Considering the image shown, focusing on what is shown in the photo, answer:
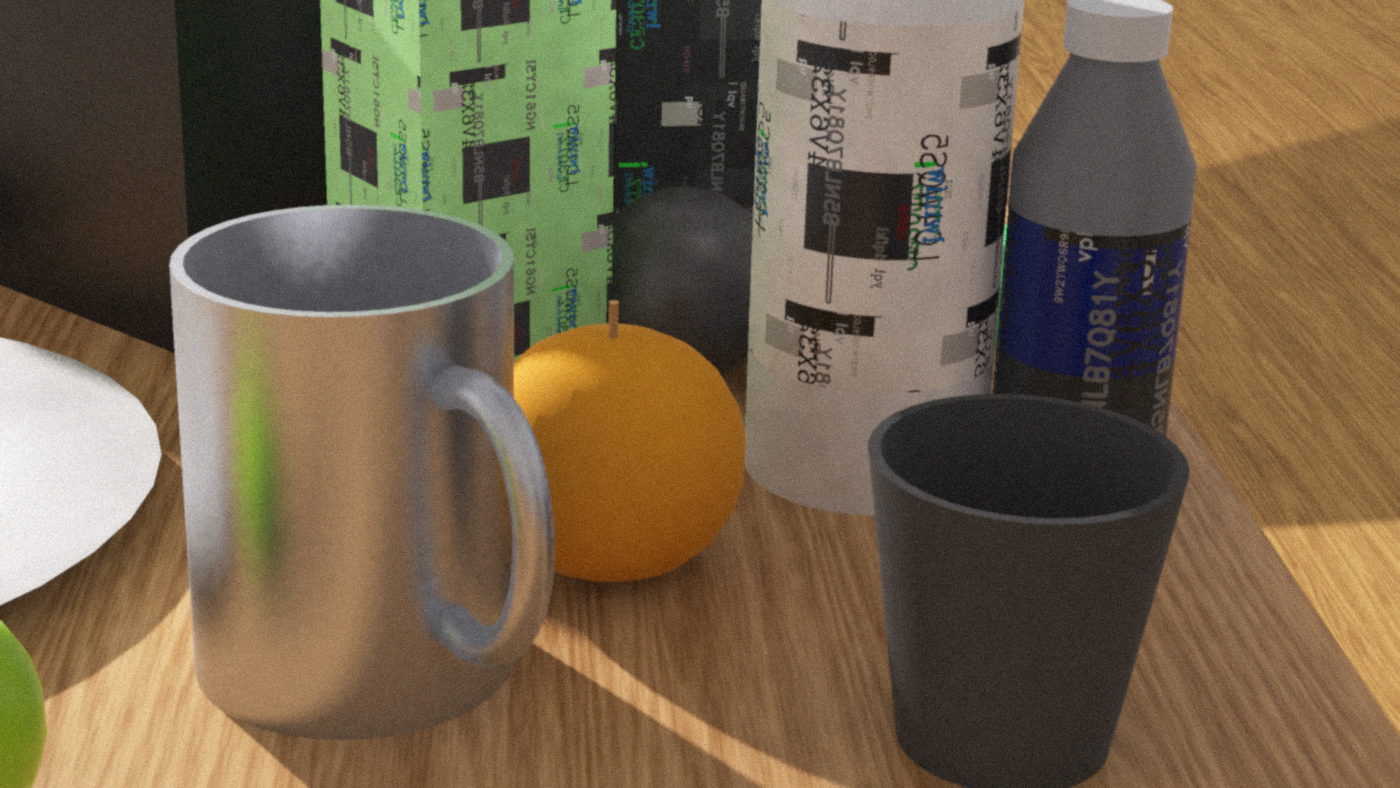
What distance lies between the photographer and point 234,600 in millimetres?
563

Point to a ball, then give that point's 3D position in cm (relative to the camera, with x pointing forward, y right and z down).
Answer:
(686, 270), at (74.9, -0.4, -4.0)

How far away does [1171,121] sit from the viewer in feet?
2.188

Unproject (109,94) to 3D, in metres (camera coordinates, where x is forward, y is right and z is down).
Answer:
(0.784, -0.200, -0.102)

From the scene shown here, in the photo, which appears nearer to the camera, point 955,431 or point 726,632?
point 955,431

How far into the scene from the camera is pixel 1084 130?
0.662 m

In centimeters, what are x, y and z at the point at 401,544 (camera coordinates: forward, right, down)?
(55.3, -7.1, 3.6)

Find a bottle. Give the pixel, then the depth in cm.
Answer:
[1099, 222], 66.3 cm

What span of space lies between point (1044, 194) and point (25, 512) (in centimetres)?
30.6

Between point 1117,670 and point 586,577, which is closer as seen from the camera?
point 1117,670

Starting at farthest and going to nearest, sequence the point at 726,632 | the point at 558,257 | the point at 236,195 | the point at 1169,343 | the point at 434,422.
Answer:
the point at 236,195
the point at 558,257
the point at 1169,343
the point at 726,632
the point at 434,422

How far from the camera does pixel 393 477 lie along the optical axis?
1.788 ft

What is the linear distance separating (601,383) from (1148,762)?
0.173m

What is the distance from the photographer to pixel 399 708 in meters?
0.569

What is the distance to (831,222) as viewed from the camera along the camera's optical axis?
66.5 cm

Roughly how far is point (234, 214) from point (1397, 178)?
123.37 inches

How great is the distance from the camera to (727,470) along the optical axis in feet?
2.067

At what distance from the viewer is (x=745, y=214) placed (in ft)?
2.529

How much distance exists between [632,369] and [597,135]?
0.434ft
